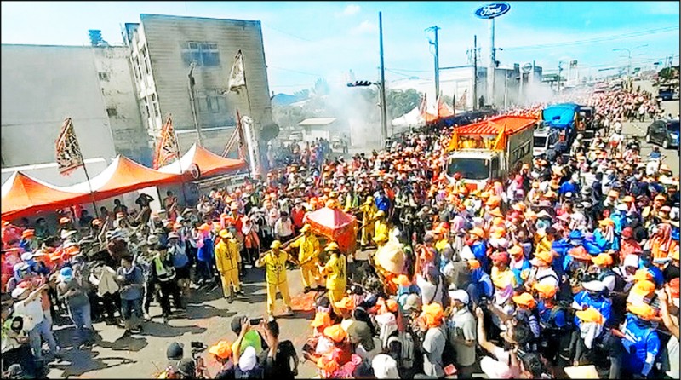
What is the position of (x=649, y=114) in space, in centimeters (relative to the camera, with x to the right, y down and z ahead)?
(1087, -265, 1481)

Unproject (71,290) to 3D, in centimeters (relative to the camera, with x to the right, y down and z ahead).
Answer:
(-351, 131, 550)

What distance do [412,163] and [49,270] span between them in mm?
8432

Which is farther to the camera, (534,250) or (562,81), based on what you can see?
(562,81)

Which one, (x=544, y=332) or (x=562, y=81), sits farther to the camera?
(x=562, y=81)

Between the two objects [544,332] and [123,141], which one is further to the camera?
[123,141]

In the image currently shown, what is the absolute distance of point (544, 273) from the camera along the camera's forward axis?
4312 mm

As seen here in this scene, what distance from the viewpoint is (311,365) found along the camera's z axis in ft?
15.3

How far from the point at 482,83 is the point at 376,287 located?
94.6 ft

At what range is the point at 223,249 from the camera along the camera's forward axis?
20.9 feet

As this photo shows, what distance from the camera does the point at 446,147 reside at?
1233 cm

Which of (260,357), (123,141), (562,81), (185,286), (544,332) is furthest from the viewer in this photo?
(562,81)

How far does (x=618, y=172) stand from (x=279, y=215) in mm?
7032

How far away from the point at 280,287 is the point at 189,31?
1238cm

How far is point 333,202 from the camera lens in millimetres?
7414

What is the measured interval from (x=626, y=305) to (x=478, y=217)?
3253mm

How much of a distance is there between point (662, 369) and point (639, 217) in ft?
10.9

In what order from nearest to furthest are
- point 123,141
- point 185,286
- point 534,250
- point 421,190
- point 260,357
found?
point 260,357
point 534,250
point 185,286
point 421,190
point 123,141

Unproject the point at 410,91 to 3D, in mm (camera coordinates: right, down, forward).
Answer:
(5462, -7646, 32688)

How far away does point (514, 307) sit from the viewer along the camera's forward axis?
13.2 feet

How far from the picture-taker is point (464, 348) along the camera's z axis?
4012 millimetres

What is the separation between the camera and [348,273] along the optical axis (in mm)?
7262

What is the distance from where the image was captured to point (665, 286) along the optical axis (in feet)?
13.2
